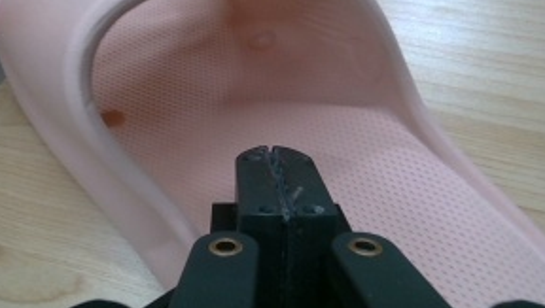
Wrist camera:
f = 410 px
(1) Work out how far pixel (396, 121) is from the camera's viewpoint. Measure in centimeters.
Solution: 13.3 cm
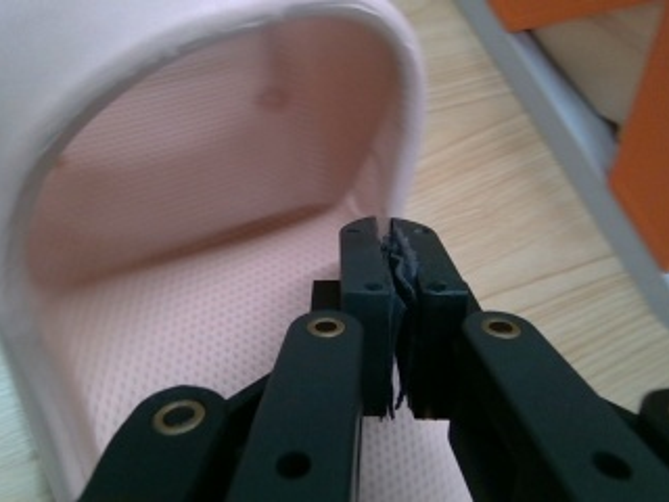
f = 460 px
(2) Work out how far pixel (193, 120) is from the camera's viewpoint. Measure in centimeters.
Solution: 13.7 cm
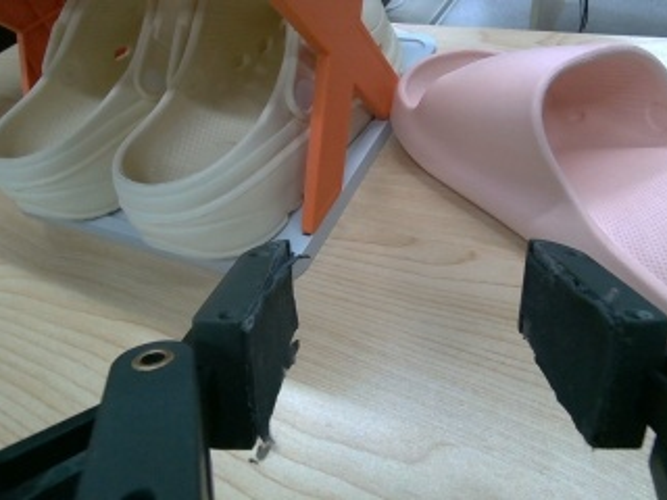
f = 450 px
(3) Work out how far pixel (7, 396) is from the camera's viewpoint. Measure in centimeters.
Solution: 23.8 cm
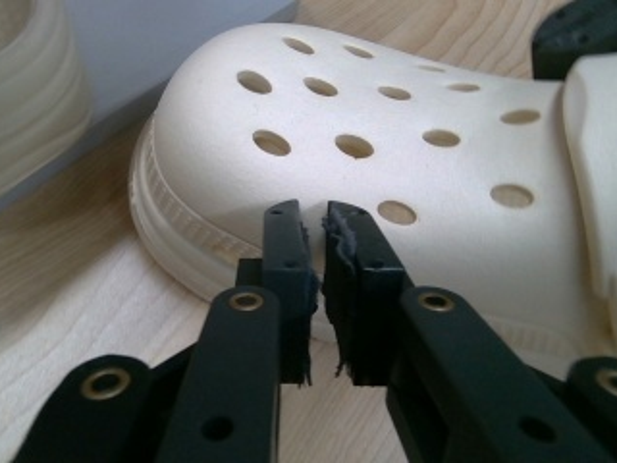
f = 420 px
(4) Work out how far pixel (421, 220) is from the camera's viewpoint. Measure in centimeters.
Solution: 9.4 cm
